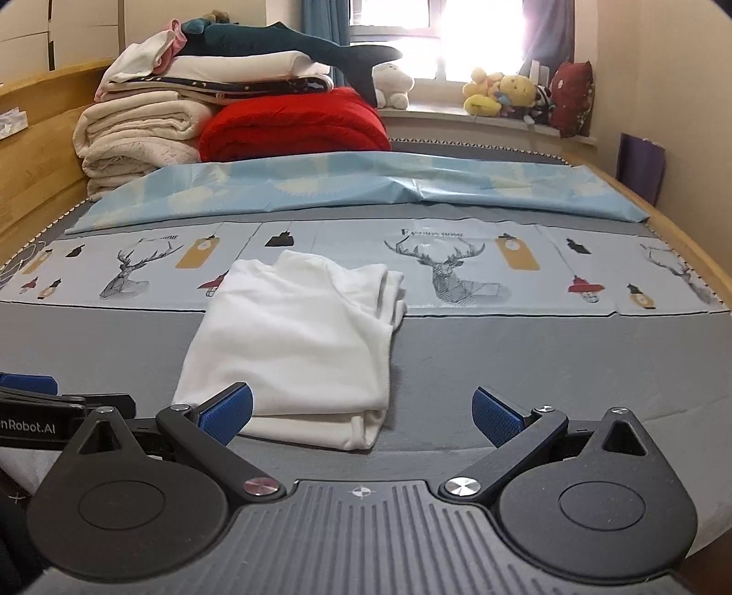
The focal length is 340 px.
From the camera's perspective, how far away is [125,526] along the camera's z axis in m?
0.04

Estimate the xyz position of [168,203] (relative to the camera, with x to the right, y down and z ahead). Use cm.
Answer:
(-52.3, -28.4, 80.5)

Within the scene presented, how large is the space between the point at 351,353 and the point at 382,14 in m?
2.39

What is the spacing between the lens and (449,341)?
0.41 meters

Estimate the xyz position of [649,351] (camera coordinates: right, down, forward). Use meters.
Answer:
(0.424, 0.064, 0.367)

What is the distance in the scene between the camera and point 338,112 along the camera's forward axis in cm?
84.0

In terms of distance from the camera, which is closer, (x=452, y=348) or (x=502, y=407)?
(x=502, y=407)

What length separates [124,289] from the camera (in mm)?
537

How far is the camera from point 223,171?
897 mm

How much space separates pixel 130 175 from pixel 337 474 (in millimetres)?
1177

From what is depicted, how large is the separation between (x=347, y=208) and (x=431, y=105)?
998 mm

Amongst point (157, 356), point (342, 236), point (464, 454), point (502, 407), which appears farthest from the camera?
point (342, 236)

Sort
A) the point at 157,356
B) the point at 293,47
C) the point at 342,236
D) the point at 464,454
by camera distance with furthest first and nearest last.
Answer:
the point at 293,47, the point at 342,236, the point at 157,356, the point at 464,454

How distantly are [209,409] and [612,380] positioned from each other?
1.449ft

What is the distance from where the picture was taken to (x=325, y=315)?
384mm

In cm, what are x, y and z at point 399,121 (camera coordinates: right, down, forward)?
(16.5, -78.1, 129.3)

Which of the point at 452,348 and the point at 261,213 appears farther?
the point at 261,213

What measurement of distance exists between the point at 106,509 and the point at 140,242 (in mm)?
823

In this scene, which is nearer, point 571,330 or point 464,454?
point 464,454

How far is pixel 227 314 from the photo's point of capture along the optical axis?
392 millimetres

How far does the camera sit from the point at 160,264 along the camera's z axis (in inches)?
23.56

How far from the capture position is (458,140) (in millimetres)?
1309

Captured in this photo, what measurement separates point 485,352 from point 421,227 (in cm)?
35.2
